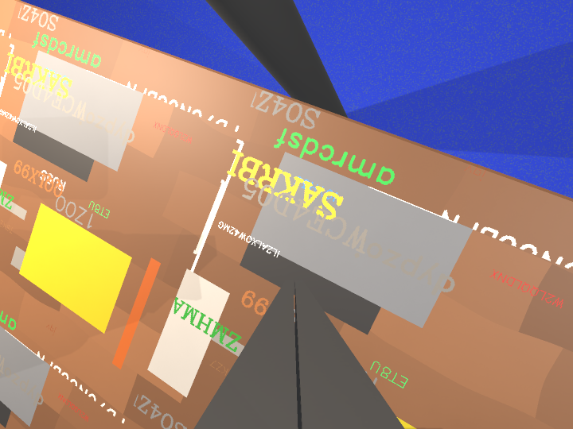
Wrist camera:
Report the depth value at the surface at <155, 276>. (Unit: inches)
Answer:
10.2 in
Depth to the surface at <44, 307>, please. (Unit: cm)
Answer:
29.7 cm
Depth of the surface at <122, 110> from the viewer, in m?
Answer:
0.267 m
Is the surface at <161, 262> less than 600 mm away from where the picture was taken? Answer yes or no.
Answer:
Yes
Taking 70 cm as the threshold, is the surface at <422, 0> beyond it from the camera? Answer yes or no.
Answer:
Yes
